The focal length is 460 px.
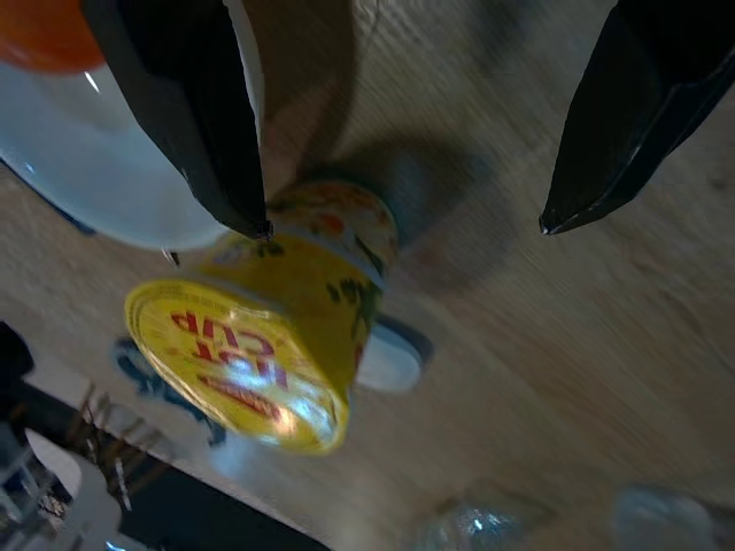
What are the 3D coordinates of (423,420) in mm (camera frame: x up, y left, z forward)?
(-104, -43, 356)

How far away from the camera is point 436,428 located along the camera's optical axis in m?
0.357

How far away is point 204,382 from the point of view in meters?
0.156

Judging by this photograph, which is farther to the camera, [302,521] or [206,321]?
[302,521]

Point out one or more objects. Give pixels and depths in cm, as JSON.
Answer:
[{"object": "cup", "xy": [277, 344], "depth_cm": 12.7}]

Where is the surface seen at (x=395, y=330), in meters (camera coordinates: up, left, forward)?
(-0.027, -0.017, 0.287)

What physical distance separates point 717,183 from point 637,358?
0.107 metres

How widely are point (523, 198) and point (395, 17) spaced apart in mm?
86

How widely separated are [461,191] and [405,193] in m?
0.025

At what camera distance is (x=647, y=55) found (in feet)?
0.225

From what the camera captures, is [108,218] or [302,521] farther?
[302,521]

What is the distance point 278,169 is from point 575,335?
0.569ft

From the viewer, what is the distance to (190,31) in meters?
0.067

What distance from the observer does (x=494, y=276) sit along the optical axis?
22.8 cm

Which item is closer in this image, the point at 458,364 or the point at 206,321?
the point at 206,321

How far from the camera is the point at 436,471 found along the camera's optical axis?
40.1cm

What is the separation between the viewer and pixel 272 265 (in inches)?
5.51

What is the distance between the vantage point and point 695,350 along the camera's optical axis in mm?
224
